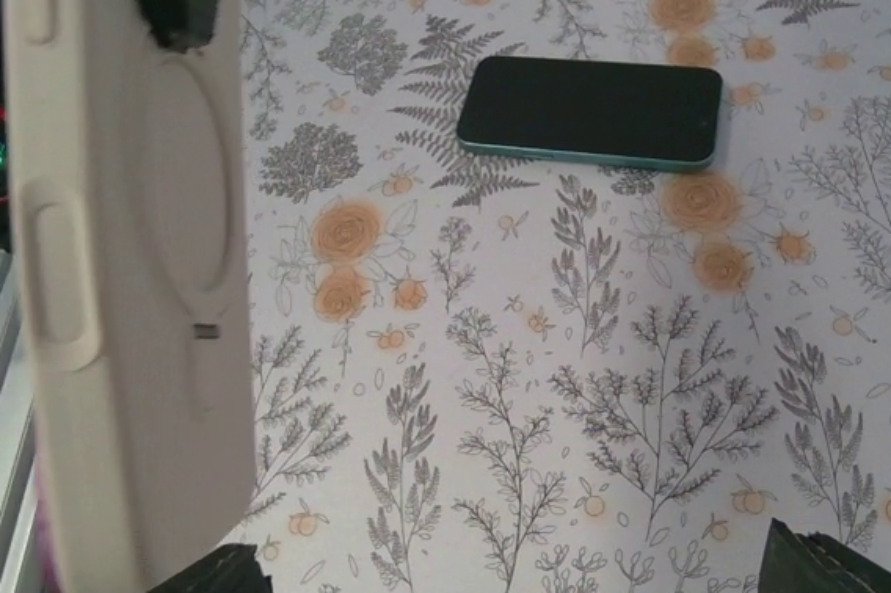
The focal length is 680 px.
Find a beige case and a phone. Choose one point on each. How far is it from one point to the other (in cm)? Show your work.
Beige case: pixel (126, 149), depth ≈ 10.1 cm
Phone: pixel (568, 110), depth ≈ 38.8 cm
Difference across the image ≈ 13.7 cm
Depth difference = 38.8 − 10.1 = 28.7 cm
Distance = √(difference across the image² + depth difference²) = √(13.7² + 28.7²) = 31.8 cm
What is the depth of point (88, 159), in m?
0.093
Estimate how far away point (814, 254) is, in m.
0.341
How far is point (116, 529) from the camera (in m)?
0.094
